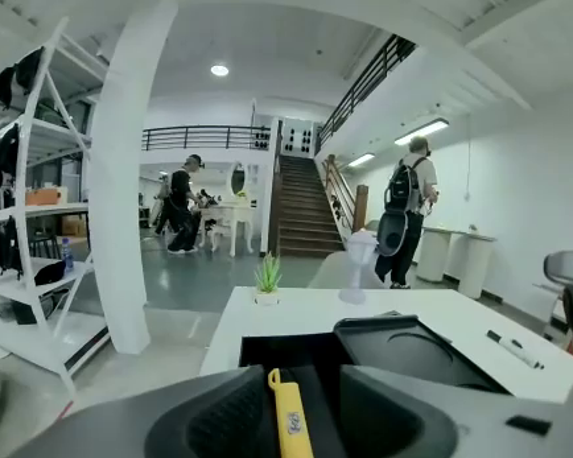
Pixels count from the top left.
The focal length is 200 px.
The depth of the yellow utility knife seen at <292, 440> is 12 cm.
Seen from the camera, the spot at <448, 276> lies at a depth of 250 cm.
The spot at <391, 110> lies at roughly 281 cm from the camera.
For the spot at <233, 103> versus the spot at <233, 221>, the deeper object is the spot at <233, 103>.
